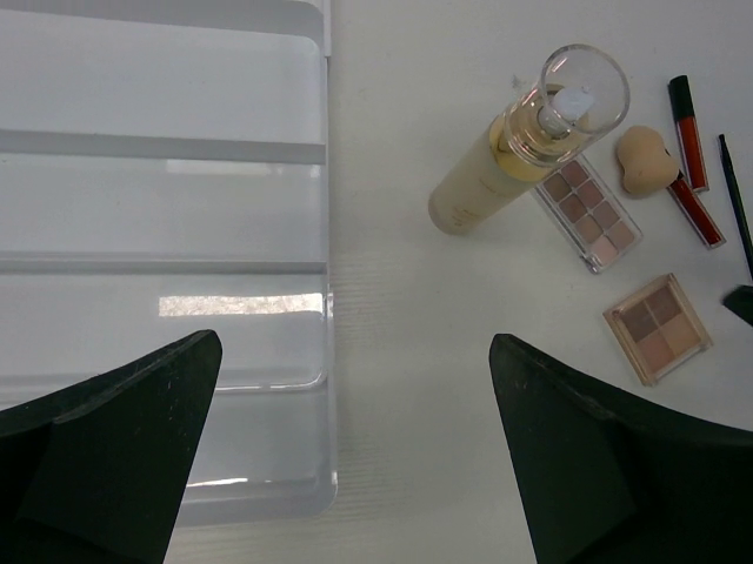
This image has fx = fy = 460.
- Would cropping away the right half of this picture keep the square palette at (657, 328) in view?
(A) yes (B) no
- B
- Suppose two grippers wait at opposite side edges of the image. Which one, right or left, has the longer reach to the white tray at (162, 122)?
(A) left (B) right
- B
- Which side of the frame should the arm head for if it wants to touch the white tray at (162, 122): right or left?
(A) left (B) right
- A
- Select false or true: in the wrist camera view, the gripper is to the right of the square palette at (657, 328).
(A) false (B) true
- A
